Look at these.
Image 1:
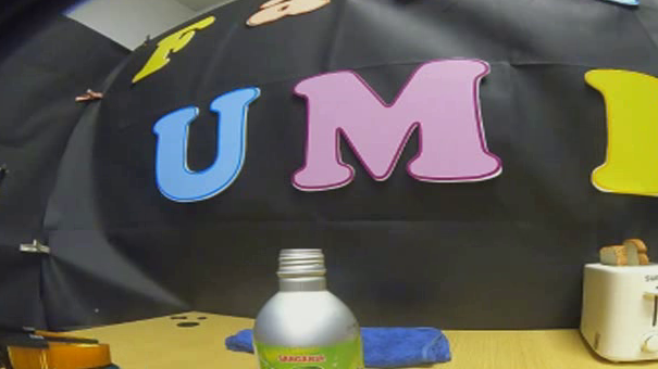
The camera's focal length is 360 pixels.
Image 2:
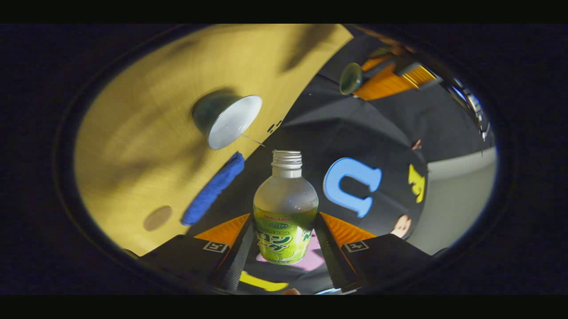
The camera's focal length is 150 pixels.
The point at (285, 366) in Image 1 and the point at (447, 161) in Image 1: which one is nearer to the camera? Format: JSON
{"value": "point at (285, 366) in Image 1"}

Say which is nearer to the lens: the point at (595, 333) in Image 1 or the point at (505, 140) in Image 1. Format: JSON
{"value": "point at (595, 333) in Image 1"}

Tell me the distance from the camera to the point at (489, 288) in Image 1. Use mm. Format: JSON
{"value_mm": 526}

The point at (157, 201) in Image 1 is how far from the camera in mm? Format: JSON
{"value_mm": 863}

